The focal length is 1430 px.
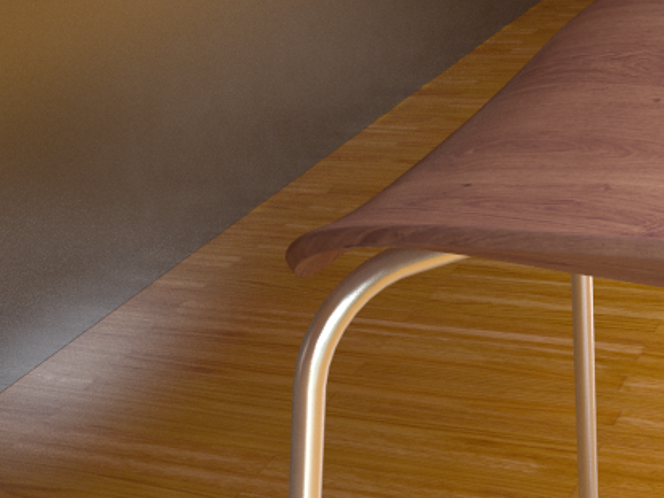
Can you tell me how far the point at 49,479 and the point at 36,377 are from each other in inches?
7.3

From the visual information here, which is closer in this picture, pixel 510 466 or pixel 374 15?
pixel 510 466

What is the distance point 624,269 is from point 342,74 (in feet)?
4.61

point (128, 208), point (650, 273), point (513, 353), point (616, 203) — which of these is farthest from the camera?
point (128, 208)

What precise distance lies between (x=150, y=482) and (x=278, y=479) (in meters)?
0.10

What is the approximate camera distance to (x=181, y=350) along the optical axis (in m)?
1.31

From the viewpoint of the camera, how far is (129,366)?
1291 mm

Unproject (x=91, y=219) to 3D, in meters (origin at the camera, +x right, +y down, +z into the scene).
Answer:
(-0.23, -0.03, 1.37)

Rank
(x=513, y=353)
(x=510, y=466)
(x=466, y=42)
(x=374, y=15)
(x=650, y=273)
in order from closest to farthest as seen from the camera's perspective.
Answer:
1. (x=650, y=273)
2. (x=510, y=466)
3. (x=513, y=353)
4. (x=374, y=15)
5. (x=466, y=42)

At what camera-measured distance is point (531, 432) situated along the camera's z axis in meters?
1.09

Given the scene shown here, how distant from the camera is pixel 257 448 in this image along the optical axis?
1127 millimetres

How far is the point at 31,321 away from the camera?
130 cm

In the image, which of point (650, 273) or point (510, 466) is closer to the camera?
point (650, 273)

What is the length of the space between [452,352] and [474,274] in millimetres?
161

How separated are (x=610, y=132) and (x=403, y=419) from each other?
0.59 meters

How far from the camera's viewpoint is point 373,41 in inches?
73.0

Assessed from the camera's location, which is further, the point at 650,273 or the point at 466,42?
the point at 466,42

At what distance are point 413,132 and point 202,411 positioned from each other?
71cm

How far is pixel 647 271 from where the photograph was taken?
0.40 metres

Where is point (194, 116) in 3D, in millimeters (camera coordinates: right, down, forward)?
(-145, -139, 1506)

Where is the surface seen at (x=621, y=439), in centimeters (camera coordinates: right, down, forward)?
(21, 14, 107)

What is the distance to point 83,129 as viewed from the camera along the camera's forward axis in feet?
4.41

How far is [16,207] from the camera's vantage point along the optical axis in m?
1.27
